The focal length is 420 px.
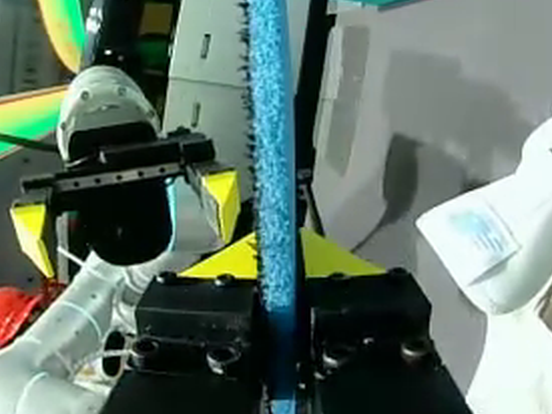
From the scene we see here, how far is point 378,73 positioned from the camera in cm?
65.6

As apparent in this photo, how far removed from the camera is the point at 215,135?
2.606 metres

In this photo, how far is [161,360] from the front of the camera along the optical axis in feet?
0.258

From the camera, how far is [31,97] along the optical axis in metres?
5.903

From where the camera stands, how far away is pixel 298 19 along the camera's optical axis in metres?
2.430

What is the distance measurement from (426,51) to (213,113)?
2.171m

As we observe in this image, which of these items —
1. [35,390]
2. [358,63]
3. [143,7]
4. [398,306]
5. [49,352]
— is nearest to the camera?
[398,306]

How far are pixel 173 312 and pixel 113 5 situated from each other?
8.970 feet

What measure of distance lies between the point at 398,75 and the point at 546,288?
48.3cm

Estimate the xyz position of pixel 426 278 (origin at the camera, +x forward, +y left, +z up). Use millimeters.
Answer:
(486, -176, -93)

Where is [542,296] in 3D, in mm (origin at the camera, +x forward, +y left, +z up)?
(168, -120, -51)

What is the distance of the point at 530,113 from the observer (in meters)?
0.316

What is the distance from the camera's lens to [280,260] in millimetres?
88

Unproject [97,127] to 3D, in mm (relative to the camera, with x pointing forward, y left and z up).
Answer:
(294, 133, 53)

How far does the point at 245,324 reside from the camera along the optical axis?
0.273ft

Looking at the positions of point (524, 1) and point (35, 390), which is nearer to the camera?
point (524, 1)

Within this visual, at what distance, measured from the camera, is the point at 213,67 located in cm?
245.6

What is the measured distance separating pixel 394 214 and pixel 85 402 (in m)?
0.476

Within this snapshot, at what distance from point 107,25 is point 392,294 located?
2.740 metres

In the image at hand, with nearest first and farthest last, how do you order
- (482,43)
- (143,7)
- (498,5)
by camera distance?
(498,5) → (482,43) → (143,7)

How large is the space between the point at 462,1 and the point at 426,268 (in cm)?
31.6

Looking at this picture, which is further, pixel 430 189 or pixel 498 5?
pixel 430 189

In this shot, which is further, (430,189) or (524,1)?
(430,189)
